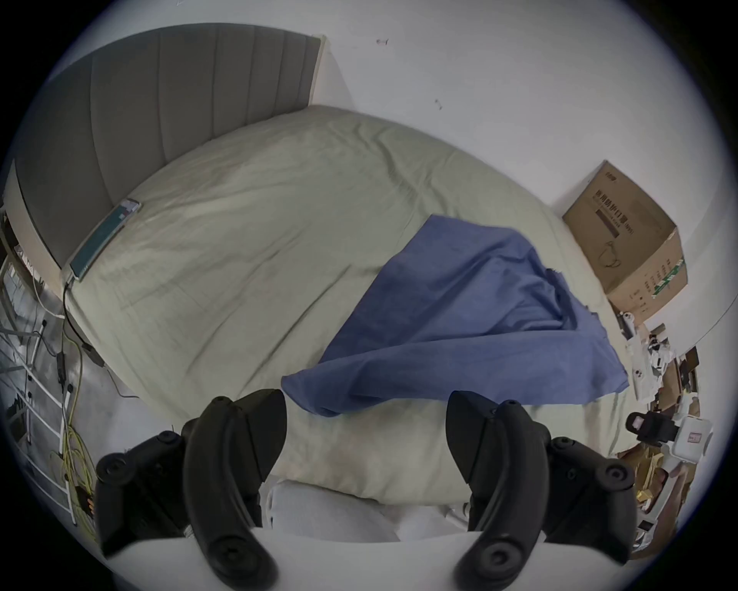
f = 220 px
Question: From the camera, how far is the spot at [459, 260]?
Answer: 286 millimetres

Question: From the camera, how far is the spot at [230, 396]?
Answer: 136 millimetres

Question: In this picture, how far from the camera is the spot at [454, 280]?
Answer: 262 millimetres

